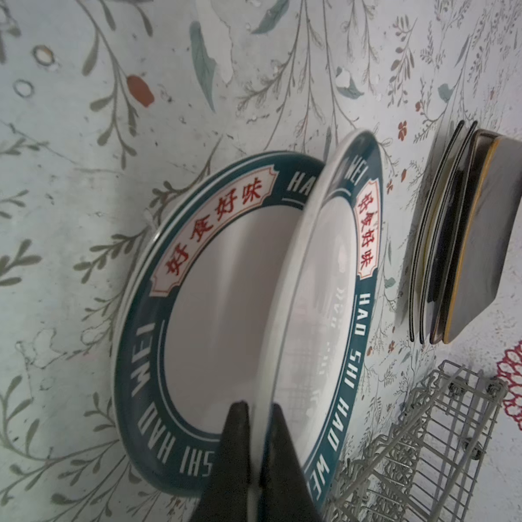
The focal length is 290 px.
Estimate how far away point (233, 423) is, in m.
0.082
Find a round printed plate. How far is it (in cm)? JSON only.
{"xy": [197, 303], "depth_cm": 13.8}
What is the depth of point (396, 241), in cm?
30.2
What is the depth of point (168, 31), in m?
0.117
